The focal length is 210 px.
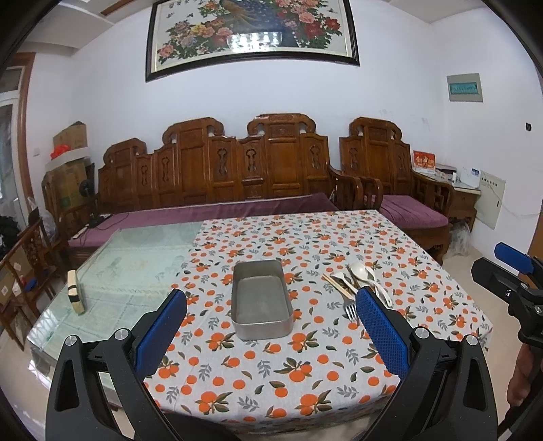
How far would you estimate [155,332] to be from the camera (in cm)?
7.3

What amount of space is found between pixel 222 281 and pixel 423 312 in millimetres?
540

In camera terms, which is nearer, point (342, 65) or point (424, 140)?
point (342, 65)

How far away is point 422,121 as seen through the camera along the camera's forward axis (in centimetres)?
140.4

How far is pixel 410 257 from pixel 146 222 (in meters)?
1.529

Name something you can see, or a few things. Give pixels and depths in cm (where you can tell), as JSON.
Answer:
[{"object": "empty grey metal tin", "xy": [260, 299], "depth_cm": 48.4}, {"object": "orange-print tablecloth", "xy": [304, 359], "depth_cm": 33.2}, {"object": "carved wooden bench", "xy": [238, 176], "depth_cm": 152.9}, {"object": "small pale block", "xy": [75, 291]}]

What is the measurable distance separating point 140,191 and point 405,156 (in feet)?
7.696

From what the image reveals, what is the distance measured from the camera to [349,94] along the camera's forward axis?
136.3 centimetres

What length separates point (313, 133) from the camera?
4.823 feet

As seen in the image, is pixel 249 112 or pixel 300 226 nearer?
pixel 300 226

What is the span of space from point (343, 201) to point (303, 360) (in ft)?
3.526

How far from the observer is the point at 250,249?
699 mm

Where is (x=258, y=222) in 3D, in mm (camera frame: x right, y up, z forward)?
(-53, 38, 898)

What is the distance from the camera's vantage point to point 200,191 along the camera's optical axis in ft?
5.050

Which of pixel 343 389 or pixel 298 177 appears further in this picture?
pixel 298 177

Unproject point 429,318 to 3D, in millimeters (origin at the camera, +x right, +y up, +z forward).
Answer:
(379, -208, 359)

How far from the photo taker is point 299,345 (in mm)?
363

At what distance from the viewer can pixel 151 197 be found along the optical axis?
153.8 centimetres
